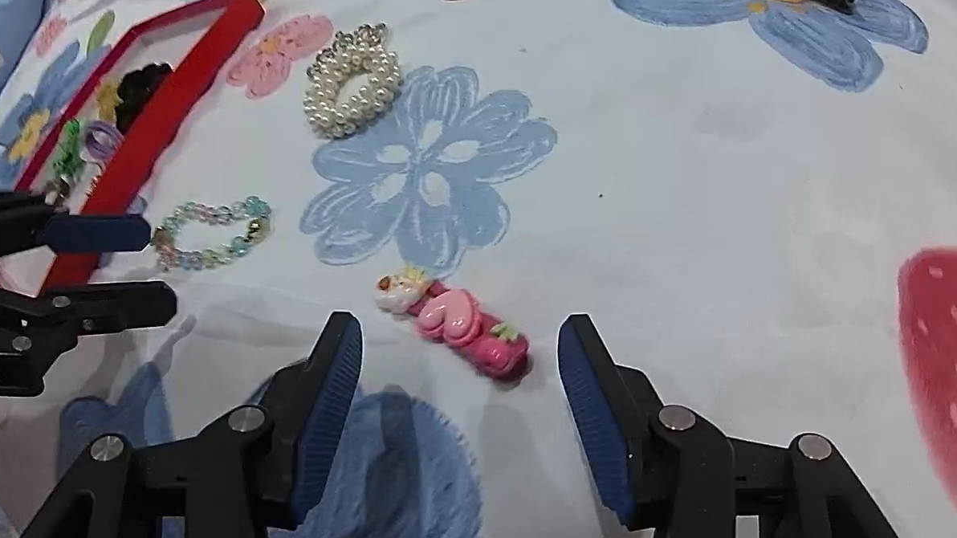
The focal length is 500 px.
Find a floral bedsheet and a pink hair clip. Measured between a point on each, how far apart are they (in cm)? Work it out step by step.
Floral bedsheet: at (803, 213), depth ~ 14.3 cm
Pink hair clip: at (445, 314), depth ~ 15.3 cm
Gap in the image plane ~ 13.0 cm
Depth gap = 15.3 - 14.3 = 1.0 cm
Total distance = sqrt(gap in the image plane**2 + depth gap**2) = sqrt(13.0**2 + 1.0**2) = 13.0 cm
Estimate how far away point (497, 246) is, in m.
0.176
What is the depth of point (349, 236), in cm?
19.7
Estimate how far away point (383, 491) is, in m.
0.128
